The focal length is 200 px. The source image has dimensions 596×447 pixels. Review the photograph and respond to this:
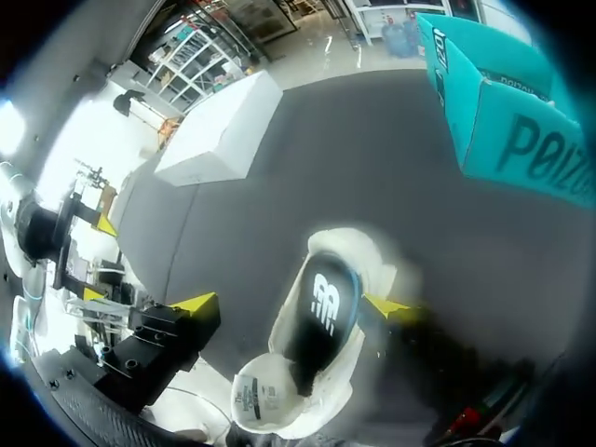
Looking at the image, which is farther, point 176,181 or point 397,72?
point 176,181

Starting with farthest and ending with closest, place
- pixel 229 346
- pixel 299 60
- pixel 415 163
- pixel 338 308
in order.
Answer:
pixel 299 60 → pixel 229 346 → pixel 415 163 → pixel 338 308

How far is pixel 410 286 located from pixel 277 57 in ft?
12.863

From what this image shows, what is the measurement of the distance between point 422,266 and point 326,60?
107.33 inches

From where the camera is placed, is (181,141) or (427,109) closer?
(427,109)

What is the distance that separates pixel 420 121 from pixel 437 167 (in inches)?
3.78

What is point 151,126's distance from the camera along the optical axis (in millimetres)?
3219

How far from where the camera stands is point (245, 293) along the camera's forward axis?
305mm

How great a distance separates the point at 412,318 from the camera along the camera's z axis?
0.069 m

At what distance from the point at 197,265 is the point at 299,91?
495 mm

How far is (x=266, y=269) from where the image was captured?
29.9cm

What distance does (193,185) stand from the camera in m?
0.523

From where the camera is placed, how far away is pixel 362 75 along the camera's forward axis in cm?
33.9

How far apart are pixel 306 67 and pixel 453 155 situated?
105.07 inches

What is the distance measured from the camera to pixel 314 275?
0.507 ft

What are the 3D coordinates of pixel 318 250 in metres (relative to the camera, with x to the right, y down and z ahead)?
(0.021, 0.019, 0.151)

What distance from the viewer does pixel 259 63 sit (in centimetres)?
243.5

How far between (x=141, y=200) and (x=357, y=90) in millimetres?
1141

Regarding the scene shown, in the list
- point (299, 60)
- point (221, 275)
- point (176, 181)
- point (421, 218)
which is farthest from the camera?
point (299, 60)

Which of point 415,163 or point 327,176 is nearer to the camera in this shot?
point 415,163

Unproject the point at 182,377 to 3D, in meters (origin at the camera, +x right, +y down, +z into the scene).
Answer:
(-1.102, 1.524, 1.292)

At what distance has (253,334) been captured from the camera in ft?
0.892

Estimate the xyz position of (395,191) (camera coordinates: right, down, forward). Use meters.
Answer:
(0.139, -0.046, 0.236)
